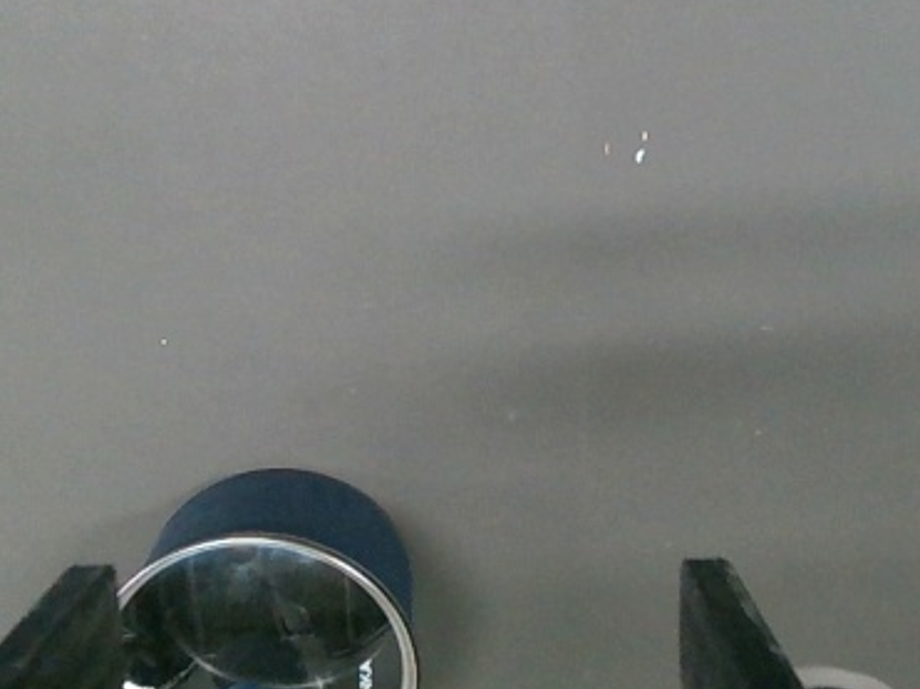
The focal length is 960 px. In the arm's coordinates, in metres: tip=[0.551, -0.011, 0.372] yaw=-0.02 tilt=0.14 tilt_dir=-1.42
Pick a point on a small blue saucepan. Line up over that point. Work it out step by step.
Small blue saucepan: at (271, 623)
Where the gripper would land: (429, 222)
Gap right in the picture ≈ -0.093 m
Gap up in the picture ≈ -0.215 m
Picture right, in the arm's axes = (cos(yaw), sin(yaw)) = (cos(-0.02), sin(-0.02)) = (1.000, -0.020)
Picture up, in the arm's axes = (-sin(yaw), cos(yaw)) = (0.020, 1.000)
Move = gap right × picture right + gap up × picture up = -0.093 × (1.000, -0.020) + (-0.215) × (0.020, 1.000) = (-0.097, -0.213) m
Target = tip + move = (0.551, -0.011) + (-0.097, -0.213) = (0.454, -0.224) m
Distance to move = √((-0.097)² + (-0.213)²) = 0.234 m
Lined up to begin with (within 0.02 m)? 0.234 ≥ 0.02, so no
